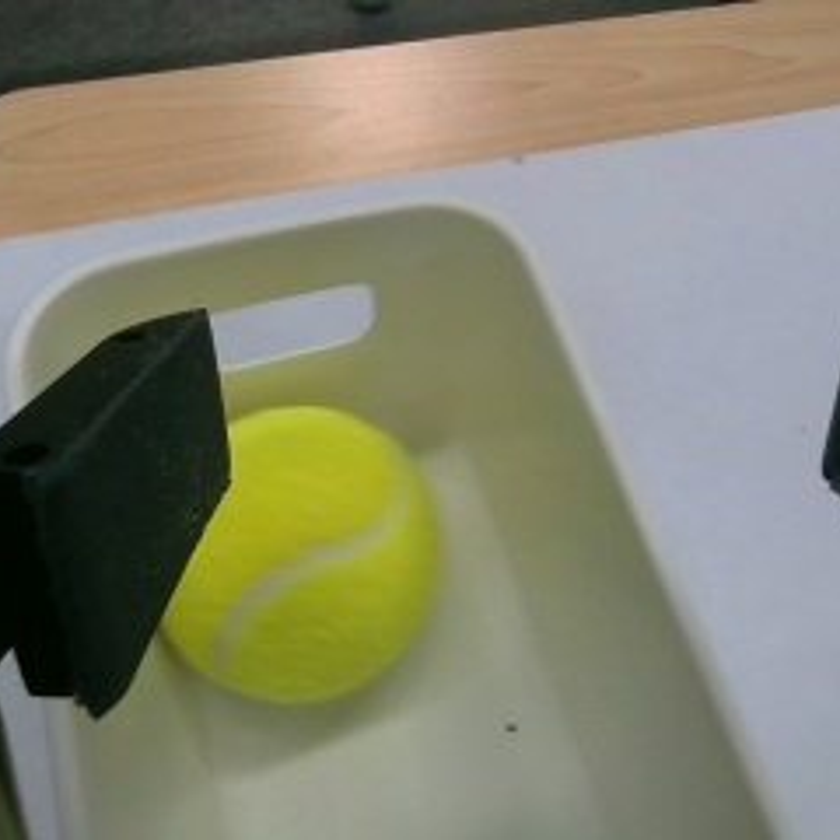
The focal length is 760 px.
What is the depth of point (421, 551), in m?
0.19
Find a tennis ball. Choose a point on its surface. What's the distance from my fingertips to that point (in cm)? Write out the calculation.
Where the fingertips would meet: pixel (512, 387), depth ~ 10.8 cm
Tennis ball: pixel (302, 600), depth ~ 17.6 cm
Ahead = object depth - fingertip depth = 17.6 - 10.8 = 6.8 cm
Right of the fingertips ~ -4.6 cm
Down from the fingertips ~ 4.6 cm
Straight-line distance = sqrt(ahead**2 + right**2 + down**2) = sqrt(6.8**2 + (-4.6)**2 + 4.6**2) = 9.4 cm
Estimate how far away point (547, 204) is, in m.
0.29
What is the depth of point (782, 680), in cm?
21.0
